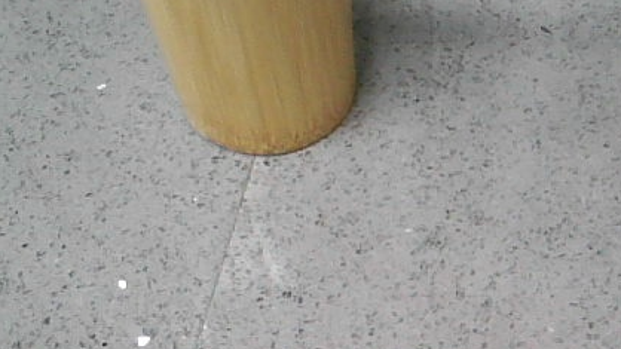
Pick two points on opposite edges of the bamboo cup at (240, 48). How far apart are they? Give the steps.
True size ≈ 7.7 cm
Opposite edges: (162, 48), (354, 48)
Apparent size = 354 - 162 = 192 px
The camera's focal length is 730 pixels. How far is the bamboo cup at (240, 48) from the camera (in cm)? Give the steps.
Distance from the camera = focal length × true size / apparent size = 730 × 7.7 / 192 = 29.3 cm
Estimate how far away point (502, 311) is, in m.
0.290
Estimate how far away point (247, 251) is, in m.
0.302
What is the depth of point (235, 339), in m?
0.283
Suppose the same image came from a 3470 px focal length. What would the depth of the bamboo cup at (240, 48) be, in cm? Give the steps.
Distance from the camera = focal length × true size / apparent size = 3470 × 7.7 / 192 = 139.2 cm
